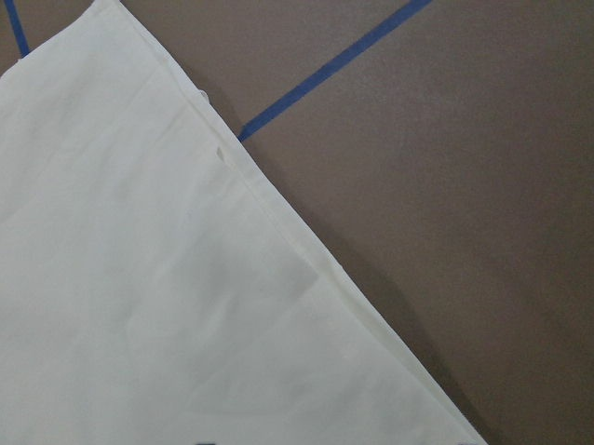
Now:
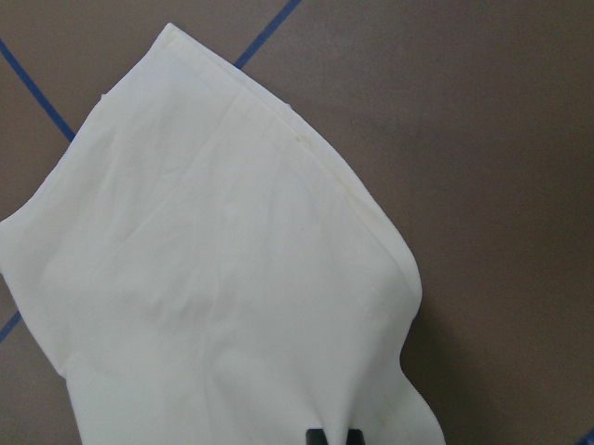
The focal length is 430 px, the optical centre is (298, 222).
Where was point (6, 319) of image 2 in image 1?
out of view
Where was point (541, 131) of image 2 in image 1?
out of view
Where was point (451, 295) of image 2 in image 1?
out of view
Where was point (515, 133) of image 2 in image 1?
out of view
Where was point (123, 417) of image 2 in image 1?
out of view
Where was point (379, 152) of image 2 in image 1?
[470, 283]
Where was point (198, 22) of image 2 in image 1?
[247, 32]
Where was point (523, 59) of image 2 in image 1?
out of view
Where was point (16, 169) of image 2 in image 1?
out of view
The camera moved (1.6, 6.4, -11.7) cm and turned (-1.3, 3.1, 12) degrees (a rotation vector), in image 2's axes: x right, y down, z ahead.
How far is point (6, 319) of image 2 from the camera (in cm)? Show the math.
In image 1: out of view, so can't triangulate
Depth ≈ 43.6 cm
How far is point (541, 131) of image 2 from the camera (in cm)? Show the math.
In image 1: out of view, so can't triangulate
Depth ≈ 30.2 cm
